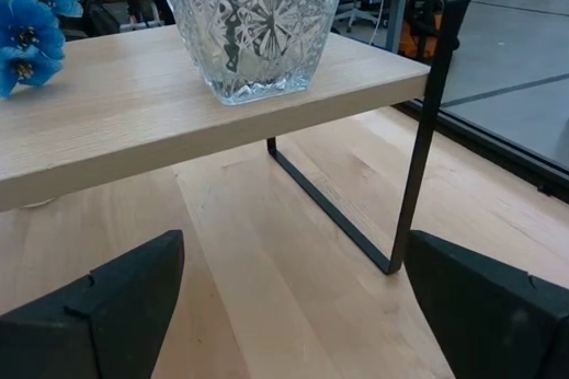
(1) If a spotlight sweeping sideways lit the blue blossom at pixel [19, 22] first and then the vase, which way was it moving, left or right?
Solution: Right
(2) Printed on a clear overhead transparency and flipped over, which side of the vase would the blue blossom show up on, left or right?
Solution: Right
